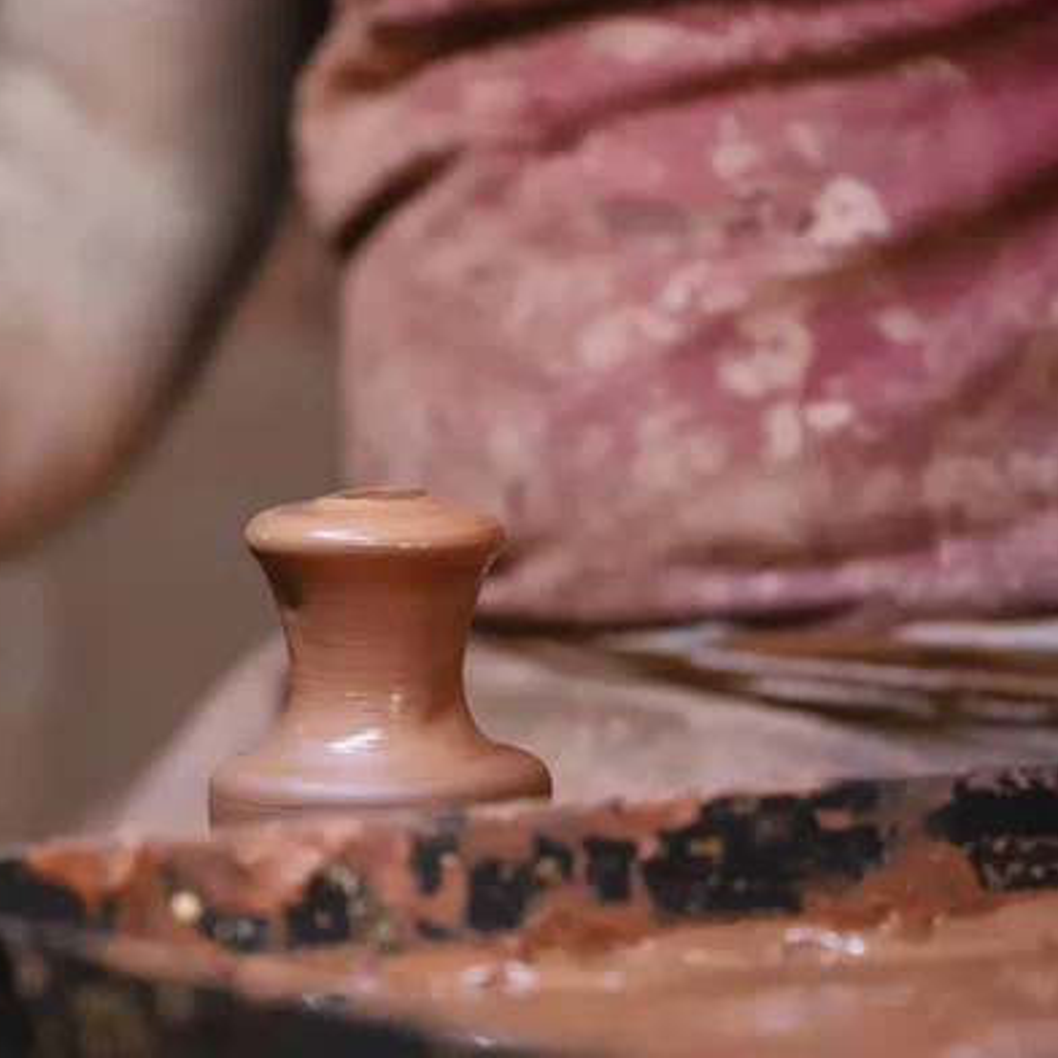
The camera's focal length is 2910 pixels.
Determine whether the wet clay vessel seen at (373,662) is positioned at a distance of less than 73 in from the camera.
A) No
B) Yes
B
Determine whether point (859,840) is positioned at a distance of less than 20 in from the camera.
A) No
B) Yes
A
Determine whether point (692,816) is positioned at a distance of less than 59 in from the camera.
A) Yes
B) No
A
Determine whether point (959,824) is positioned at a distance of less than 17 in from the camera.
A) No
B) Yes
A
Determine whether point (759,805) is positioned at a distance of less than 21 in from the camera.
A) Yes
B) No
B
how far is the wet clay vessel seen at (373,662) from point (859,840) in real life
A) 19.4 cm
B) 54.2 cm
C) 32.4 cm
A
